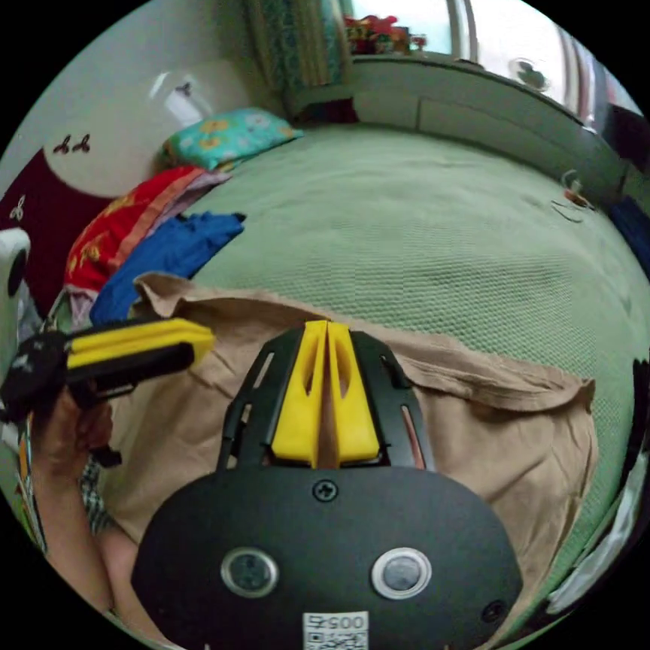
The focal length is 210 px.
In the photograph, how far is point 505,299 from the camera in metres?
0.198

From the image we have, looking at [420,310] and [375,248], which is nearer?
[420,310]

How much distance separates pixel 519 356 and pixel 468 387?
0.080 metres

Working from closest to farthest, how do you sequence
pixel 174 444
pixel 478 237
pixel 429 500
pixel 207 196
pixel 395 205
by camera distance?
pixel 429 500 < pixel 174 444 < pixel 478 237 < pixel 395 205 < pixel 207 196

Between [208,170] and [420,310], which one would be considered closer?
[420,310]

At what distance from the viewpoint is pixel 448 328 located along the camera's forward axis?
191 mm

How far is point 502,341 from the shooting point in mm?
174

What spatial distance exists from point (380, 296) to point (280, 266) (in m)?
0.136

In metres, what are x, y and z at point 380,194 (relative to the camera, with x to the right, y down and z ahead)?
(0.103, -0.248, 0.346)

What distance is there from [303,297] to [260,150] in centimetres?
87.4

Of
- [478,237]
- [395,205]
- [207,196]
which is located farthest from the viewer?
[207,196]

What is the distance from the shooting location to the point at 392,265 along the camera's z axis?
0.242 meters

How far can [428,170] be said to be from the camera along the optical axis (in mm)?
424

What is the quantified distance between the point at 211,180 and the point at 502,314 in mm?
810

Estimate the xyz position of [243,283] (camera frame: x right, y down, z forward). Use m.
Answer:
(-0.108, -0.054, 0.263)

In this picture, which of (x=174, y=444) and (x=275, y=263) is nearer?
(x=174, y=444)

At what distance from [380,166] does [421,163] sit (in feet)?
0.478

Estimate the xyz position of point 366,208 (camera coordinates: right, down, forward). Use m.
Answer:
(0.069, -0.199, 0.321)

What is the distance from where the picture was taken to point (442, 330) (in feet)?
0.622

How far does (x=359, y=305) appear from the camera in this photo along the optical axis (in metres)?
0.219

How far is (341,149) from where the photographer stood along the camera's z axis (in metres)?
0.577

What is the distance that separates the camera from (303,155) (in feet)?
1.911

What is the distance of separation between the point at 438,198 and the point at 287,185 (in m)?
0.334
